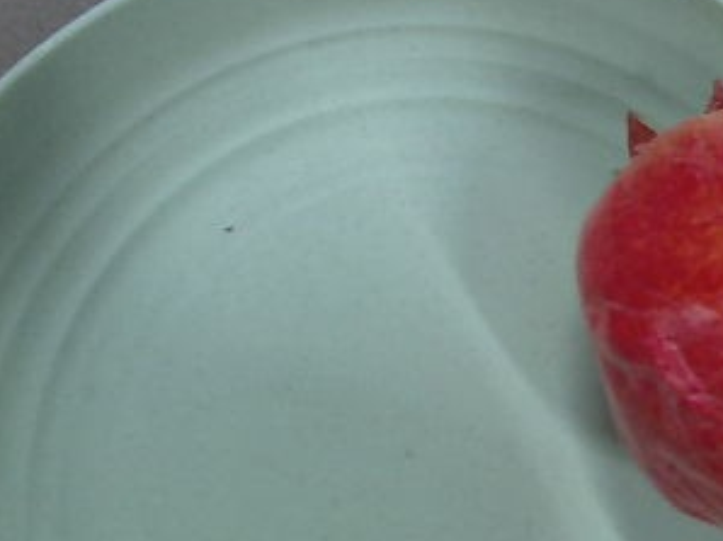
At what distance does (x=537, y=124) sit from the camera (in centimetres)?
24.3

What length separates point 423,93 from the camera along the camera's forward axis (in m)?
0.242

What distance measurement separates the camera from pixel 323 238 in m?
0.237

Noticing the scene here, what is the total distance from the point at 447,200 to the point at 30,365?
0.293 ft

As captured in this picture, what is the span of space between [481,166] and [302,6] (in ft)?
0.168

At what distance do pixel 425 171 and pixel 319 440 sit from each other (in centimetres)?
6.1

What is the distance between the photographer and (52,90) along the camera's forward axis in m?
0.218

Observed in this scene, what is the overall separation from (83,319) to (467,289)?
0.253 ft

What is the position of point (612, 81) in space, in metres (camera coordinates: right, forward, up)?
(0.055, 0.241, 0.042)

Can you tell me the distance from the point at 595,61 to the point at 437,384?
0.256 ft

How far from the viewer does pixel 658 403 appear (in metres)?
0.178

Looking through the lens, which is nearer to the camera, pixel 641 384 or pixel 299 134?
pixel 641 384

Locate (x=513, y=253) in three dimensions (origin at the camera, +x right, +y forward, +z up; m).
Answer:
(0.033, 0.239, 0.004)

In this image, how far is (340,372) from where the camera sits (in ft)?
0.763

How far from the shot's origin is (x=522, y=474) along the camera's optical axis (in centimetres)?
23.0

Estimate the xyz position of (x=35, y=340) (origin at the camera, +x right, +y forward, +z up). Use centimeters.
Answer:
(-6.2, 22.4, -1.3)

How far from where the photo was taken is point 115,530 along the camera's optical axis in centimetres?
22.3

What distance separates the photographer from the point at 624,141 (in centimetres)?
24.3

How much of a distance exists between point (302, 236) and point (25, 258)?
0.176 ft

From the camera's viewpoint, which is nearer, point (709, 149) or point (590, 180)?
point (709, 149)
